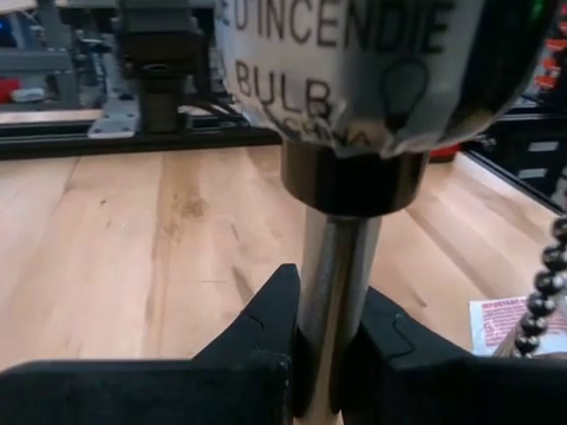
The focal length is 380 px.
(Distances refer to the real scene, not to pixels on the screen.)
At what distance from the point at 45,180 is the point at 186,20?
0.711 ft

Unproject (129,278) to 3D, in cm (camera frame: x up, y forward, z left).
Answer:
(-4.4, 25.4, 10.3)

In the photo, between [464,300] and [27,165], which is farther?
[27,165]

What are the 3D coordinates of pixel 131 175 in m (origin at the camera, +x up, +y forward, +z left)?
(0.037, 0.375, 0.149)

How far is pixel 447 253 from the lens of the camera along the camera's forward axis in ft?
0.954

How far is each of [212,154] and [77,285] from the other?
0.718 ft

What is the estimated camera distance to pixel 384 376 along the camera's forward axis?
0.060m

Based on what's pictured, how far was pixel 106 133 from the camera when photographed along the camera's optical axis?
418 millimetres

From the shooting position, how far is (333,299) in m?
0.067

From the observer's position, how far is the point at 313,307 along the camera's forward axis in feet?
0.227

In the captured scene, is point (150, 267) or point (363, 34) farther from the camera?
point (150, 267)

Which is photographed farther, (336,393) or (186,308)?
(186,308)

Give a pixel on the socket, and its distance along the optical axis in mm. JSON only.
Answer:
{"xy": [356, 177], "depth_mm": 57}

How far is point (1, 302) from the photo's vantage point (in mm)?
230

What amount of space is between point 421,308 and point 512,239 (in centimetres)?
12.8

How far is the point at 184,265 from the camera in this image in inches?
10.52

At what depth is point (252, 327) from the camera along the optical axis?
0.067 meters

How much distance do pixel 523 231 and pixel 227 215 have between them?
0.250 metres
